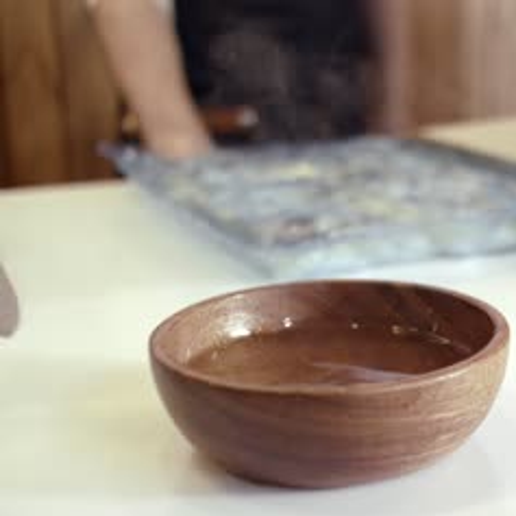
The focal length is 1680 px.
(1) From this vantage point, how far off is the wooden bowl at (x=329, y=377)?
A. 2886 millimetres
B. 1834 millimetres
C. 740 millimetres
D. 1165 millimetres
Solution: C. 740 millimetres
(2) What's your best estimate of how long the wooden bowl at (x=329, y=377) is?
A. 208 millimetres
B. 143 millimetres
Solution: B. 143 millimetres
